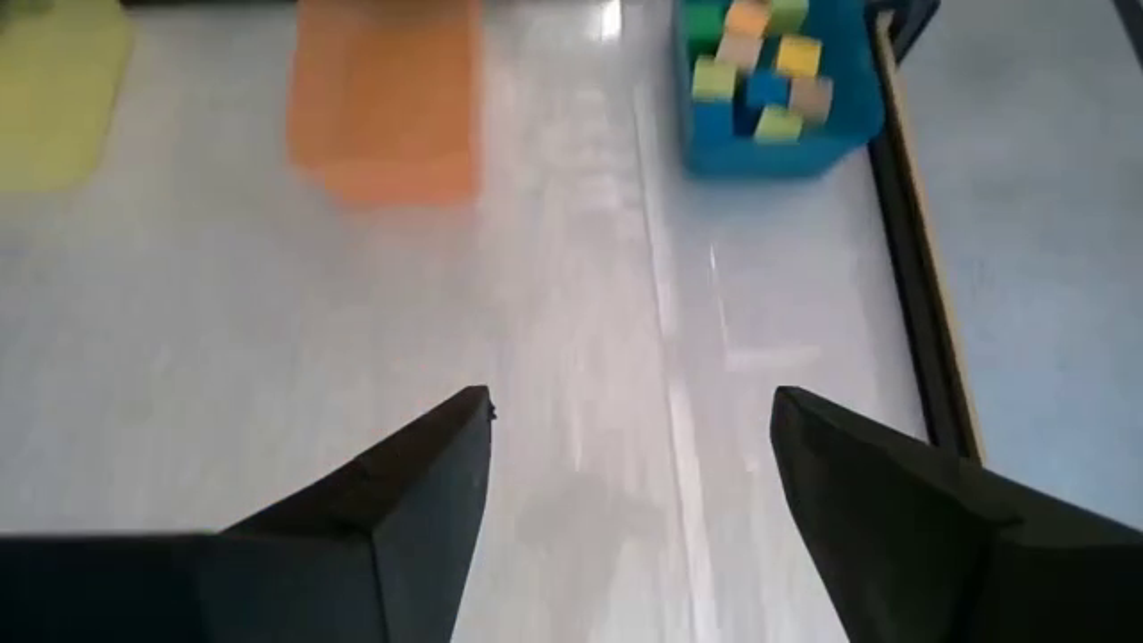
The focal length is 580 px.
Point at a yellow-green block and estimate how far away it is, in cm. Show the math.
Pixel: (717, 74)
Endpoints: (693, 76), (735, 82)
Span in the image = √((735 − 693)² + (82 − 76)²) = 42 px
Real span ≈ 3.2 cm
Depth = focal length × real span ÷ span in the image = 580 × 3.2 ÷ 42 = 44.2 cm
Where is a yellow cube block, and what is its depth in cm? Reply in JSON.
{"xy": [799, 50], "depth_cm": 43.4}
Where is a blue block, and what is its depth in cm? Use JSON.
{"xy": [768, 88], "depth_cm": 42.5}
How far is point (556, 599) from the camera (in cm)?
36.1
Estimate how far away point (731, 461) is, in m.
0.382
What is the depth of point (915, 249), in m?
0.413
